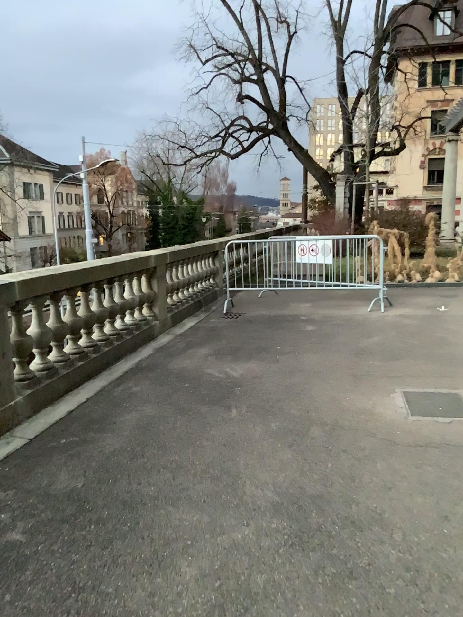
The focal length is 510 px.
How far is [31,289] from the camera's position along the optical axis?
13.1 feet

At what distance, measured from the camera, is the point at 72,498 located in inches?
108

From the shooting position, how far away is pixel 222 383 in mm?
4594

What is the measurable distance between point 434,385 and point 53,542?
3138 millimetres

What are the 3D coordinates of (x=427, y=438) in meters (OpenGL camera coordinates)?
(1.25, -0.87, -3.27)

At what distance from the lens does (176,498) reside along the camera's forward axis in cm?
269

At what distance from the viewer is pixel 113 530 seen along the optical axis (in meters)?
2.45

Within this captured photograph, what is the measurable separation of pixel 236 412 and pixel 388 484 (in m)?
1.41

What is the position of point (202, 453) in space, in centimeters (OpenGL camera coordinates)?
(-18, -95, -322)

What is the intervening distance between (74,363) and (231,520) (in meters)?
2.70

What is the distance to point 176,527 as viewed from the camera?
8.02ft

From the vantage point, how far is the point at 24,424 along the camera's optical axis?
12.3 feet

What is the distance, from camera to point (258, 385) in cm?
448

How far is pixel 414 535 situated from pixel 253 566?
2.46 feet

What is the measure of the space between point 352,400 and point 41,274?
2.70m

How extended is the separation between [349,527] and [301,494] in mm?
364

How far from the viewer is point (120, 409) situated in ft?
13.2

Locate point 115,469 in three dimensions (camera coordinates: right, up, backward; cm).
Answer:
(-68, -100, -304)
